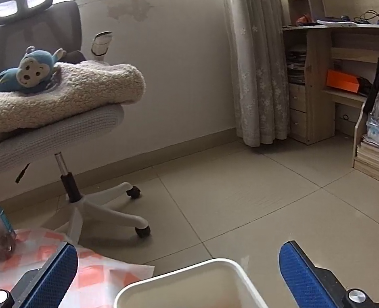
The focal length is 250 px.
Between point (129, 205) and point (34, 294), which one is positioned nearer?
point (34, 294)

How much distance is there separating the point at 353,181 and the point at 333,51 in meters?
0.820

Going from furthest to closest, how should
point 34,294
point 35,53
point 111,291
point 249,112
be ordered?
1. point 249,112
2. point 35,53
3. point 111,291
4. point 34,294

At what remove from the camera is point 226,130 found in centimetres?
162.0

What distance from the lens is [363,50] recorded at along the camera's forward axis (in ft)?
3.461

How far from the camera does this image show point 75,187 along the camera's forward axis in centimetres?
89.0

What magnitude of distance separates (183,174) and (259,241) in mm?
639

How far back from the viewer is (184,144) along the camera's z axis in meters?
1.545

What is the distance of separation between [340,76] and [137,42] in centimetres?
118.3

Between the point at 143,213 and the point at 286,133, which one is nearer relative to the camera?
the point at 143,213

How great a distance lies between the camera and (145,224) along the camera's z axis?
2.836 ft

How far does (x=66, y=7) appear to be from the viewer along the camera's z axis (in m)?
0.893

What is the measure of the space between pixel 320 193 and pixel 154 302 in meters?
0.862

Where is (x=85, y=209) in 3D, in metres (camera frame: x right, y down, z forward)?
(-0.403, 0.209, 0.887)

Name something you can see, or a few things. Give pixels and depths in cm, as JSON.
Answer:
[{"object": "bin", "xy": [192, 291], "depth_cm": 40.1}, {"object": "desk", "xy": [361, 74], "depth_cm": 118.1}]

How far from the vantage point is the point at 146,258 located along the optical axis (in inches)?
31.13

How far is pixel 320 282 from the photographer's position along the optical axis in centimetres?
7.3

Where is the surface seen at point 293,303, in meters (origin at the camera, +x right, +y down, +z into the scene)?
(0.286, 0.392, 0.539)
